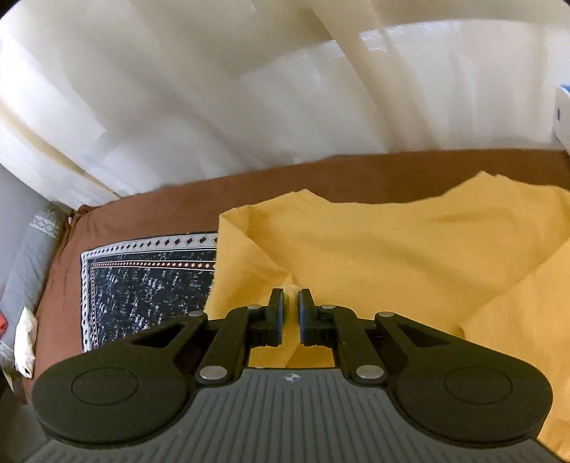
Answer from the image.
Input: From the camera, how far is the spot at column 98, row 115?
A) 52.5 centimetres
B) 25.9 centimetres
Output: B)
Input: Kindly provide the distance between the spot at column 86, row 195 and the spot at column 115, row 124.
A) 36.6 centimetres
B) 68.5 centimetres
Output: A)
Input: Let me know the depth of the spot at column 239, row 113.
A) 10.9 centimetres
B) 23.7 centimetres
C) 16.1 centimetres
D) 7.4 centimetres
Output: B)
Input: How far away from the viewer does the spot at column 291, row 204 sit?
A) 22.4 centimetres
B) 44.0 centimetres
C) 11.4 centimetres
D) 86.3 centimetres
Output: A)
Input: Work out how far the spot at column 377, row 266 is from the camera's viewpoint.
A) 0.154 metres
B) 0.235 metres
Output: A)
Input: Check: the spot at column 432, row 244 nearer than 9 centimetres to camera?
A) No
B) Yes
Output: A)
